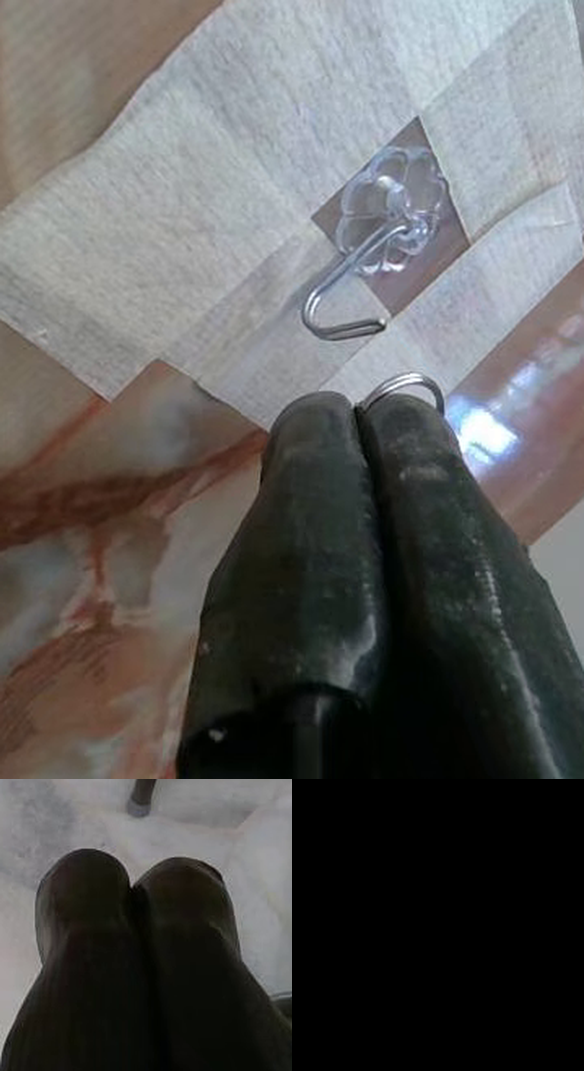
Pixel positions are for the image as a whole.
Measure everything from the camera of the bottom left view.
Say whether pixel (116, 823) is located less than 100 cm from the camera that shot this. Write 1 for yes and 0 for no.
1
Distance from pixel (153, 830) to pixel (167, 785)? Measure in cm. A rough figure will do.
5 cm
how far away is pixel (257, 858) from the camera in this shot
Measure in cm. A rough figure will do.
65 cm
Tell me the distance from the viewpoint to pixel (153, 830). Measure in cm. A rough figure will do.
65 cm
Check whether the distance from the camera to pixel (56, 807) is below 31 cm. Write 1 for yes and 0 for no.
0
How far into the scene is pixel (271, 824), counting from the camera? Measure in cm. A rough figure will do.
65 cm
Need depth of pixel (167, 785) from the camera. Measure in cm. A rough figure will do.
65 cm
